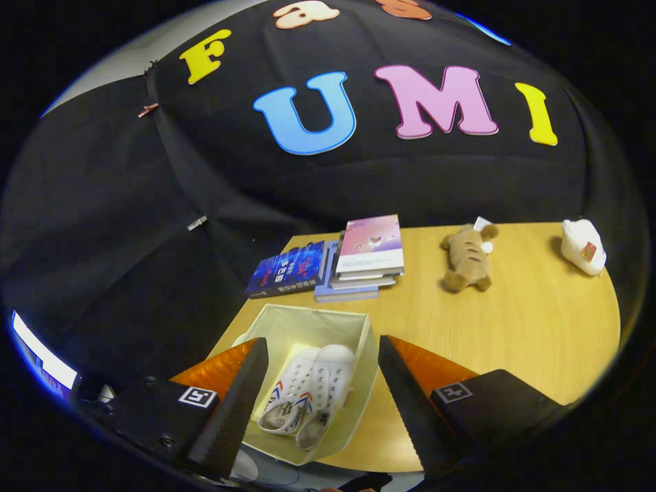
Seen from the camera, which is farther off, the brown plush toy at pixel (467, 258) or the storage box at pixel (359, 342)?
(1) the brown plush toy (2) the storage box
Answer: 1
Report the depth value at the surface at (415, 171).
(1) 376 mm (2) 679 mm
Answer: 2
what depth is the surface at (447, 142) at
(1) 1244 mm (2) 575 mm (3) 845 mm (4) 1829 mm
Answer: 2
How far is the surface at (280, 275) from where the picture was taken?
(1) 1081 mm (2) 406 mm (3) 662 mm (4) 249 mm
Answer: 3
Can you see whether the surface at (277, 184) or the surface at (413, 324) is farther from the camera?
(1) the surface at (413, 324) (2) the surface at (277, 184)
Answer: 2
